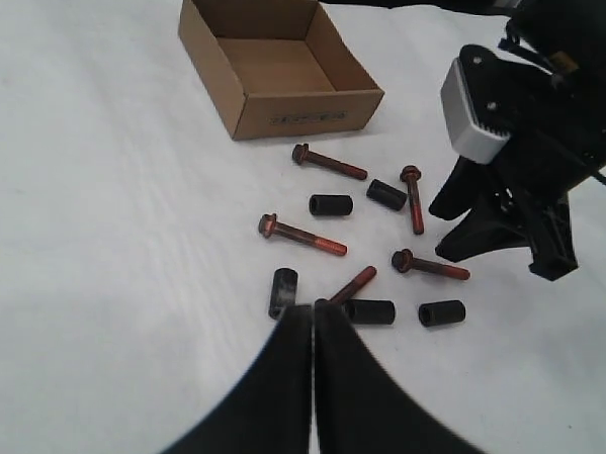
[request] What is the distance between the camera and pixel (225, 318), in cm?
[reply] 33.6 centimeters
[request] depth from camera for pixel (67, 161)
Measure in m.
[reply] 0.364 meters
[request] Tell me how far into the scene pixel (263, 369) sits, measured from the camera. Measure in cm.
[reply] 8.7 centimeters
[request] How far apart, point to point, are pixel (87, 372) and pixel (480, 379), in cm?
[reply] 27.0 centimeters
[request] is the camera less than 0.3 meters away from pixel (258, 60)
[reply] nope
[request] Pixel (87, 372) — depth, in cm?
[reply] 28.8 centimeters
